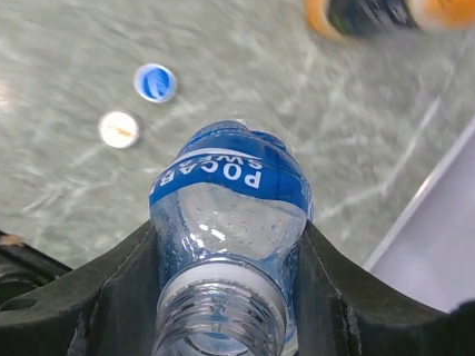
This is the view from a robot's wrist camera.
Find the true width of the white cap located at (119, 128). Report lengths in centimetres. approx. 3.2 cm
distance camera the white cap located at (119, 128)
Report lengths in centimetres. approx. 35.5 cm
